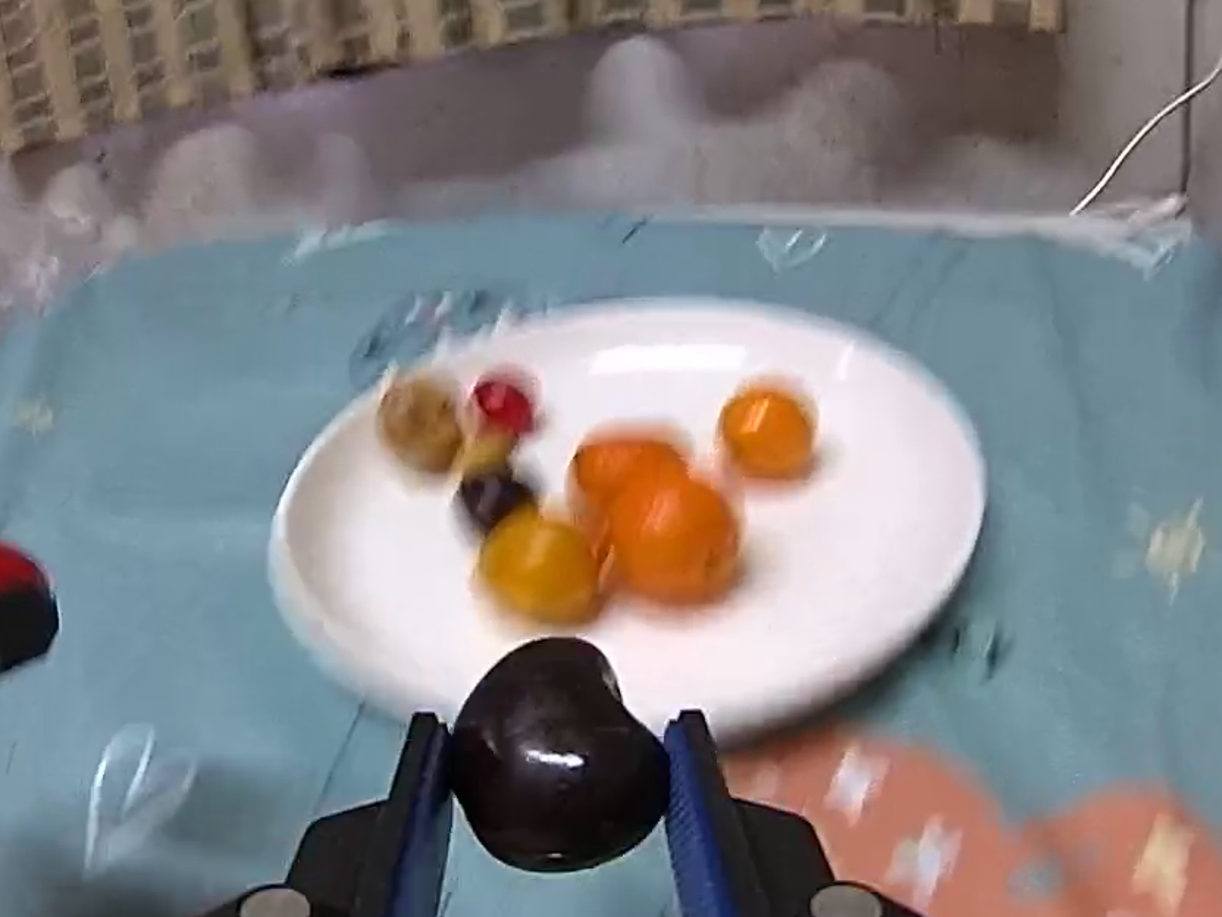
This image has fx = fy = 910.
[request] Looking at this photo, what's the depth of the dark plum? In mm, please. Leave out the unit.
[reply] 116
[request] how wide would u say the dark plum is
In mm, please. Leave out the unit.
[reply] 27
